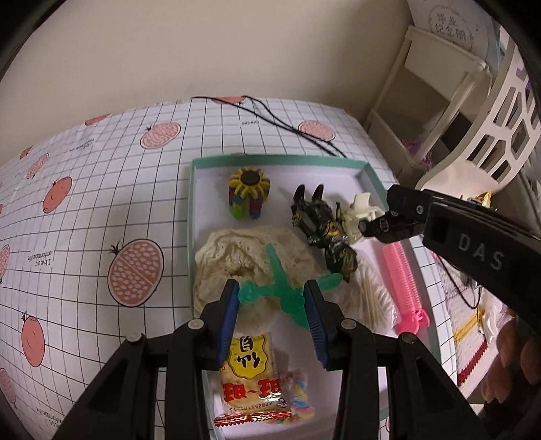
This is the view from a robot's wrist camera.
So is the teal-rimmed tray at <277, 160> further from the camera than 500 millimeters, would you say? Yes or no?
no

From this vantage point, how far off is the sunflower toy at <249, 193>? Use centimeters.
Roughly 18.3 centimeters.

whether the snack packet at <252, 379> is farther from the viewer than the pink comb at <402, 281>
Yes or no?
no

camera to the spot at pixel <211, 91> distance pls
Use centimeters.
About 35.4 centimeters.

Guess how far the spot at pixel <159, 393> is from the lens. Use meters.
Approximately 0.121 meters.

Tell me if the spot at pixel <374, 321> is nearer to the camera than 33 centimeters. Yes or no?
yes

